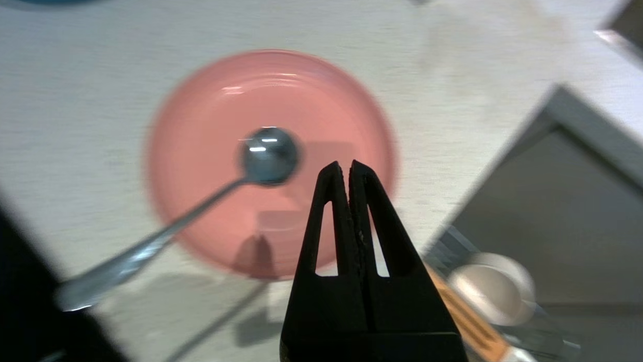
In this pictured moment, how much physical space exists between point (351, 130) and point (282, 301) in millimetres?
154

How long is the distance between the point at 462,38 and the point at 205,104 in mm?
265

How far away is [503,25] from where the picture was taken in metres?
0.358

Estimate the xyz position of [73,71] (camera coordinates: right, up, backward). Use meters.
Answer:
(-0.235, 0.103, -0.315)

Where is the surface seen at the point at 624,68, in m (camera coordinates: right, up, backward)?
(0.314, 0.116, -0.353)

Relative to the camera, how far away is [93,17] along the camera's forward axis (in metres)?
0.341

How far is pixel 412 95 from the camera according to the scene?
0.325 metres

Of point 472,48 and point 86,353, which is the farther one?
point 472,48

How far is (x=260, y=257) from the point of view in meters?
0.251

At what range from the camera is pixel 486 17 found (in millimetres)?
360

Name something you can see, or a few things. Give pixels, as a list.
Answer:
- grey metal spoon (268,154)

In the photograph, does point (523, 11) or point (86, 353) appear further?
point (523, 11)

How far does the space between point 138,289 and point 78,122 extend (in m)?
0.163

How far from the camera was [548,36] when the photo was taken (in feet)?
1.176

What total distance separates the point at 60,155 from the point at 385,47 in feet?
1.026

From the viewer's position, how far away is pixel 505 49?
350 millimetres

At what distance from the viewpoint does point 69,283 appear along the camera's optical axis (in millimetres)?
240
